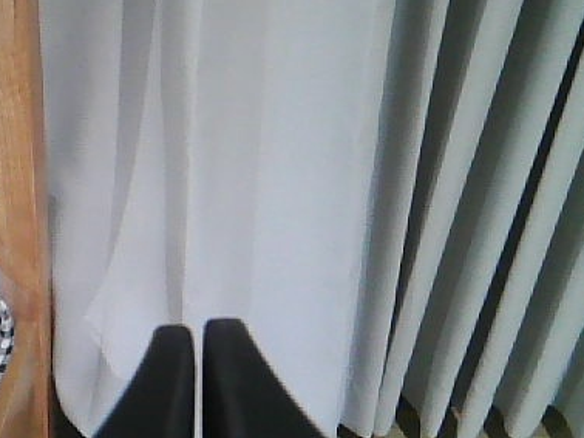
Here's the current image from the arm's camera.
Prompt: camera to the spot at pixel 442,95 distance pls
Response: Roughly 105 centimetres.

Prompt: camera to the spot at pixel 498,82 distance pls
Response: Roughly 108 centimetres.

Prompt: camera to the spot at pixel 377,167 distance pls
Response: Roughly 104 centimetres.

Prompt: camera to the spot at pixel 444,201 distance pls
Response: Roughly 111 centimetres.

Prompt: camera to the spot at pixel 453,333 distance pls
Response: Roughly 125 centimetres.

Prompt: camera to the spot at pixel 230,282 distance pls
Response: Roughly 98 centimetres.

